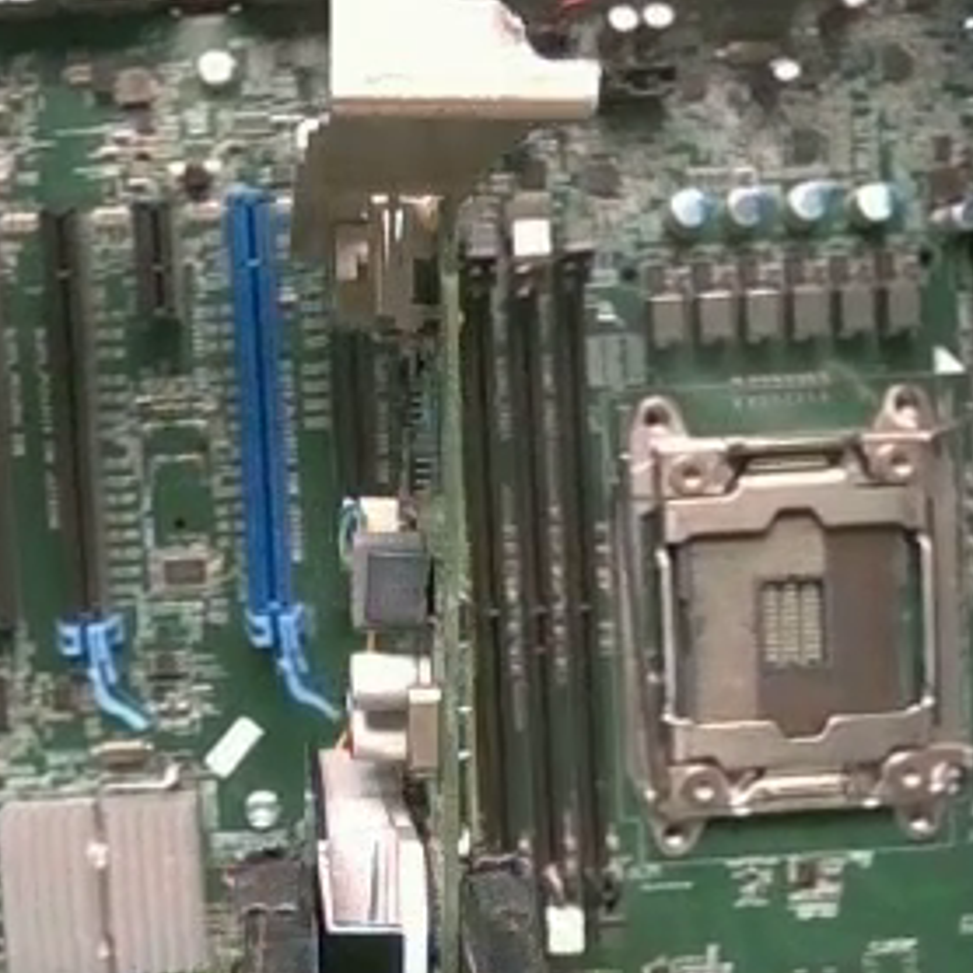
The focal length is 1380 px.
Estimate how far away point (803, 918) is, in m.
0.312
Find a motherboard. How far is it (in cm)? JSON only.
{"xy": [712, 537], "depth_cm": 30.5}
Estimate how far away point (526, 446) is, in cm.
30.4
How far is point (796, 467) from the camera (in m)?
0.304
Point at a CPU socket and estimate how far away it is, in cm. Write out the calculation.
Pixel: (789, 558)
Edges: (782, 439), (803, 809)
Span in pixels = sqrt((803 - 782)^2 + (809 - 439)^2) = 371 px
Actual span ≈ 8.3 cm
Depth = focal length * actual span / span in pixels = 1380 * 8.3 / 371 = 30.9 cm
